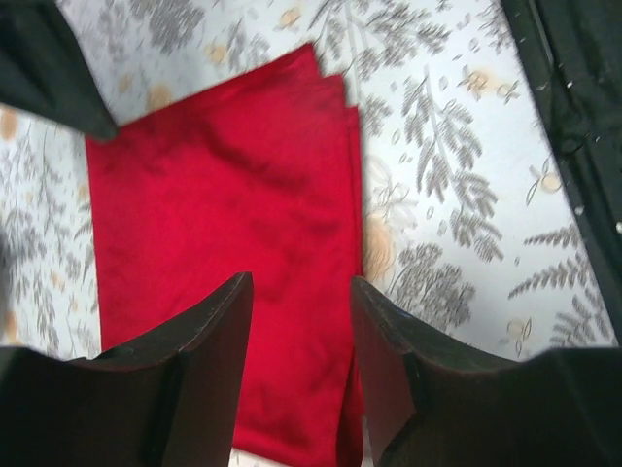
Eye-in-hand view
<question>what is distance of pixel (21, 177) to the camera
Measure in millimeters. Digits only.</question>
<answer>408</answer>
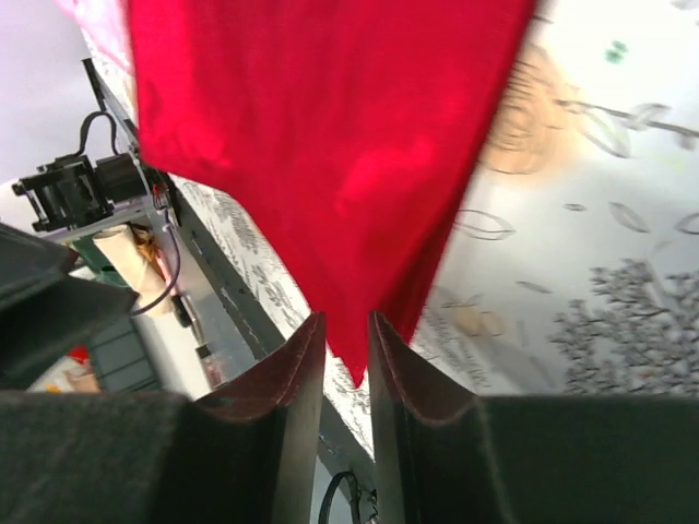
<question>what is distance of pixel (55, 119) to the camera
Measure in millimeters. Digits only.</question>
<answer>751</answer>
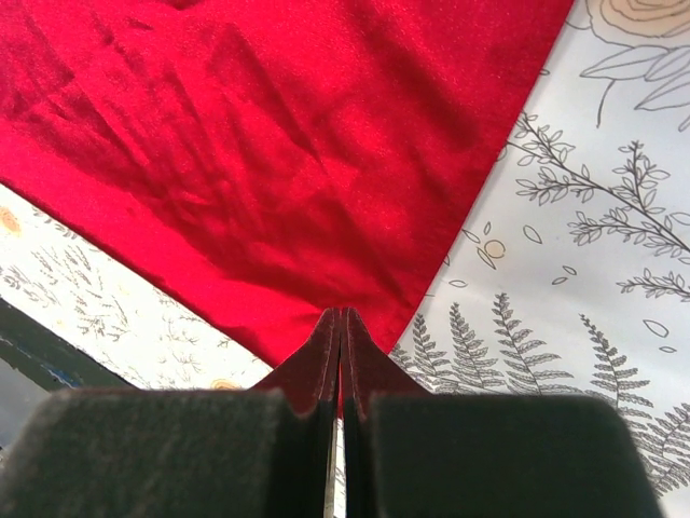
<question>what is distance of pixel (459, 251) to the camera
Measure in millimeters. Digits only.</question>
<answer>161</answer>
